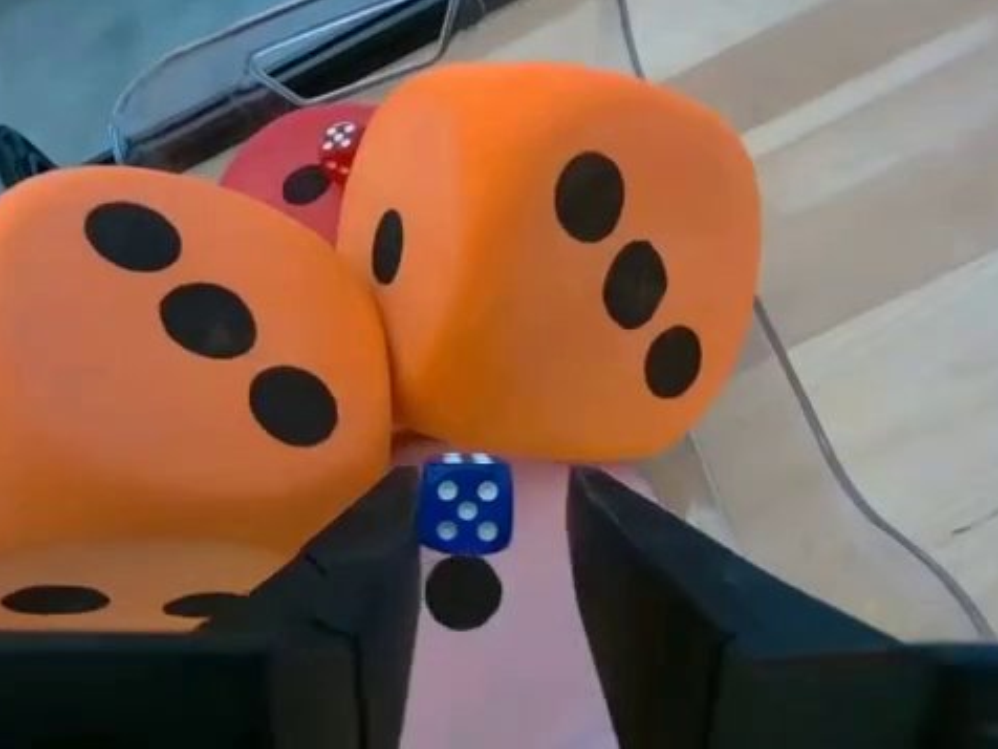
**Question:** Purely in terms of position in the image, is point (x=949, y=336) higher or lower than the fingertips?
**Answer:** Higher

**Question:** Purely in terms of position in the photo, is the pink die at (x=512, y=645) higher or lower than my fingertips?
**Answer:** Lower

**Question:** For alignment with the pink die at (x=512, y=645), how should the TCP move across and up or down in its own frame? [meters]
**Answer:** 0.008 m right and 0.045 m down

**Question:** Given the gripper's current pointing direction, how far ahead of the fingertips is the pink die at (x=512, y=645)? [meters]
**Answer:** Approximately 0.017 m

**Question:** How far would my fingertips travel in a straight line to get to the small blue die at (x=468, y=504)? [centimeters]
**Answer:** Approximately 0.7 cm

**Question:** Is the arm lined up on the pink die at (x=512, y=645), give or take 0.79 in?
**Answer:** Nope

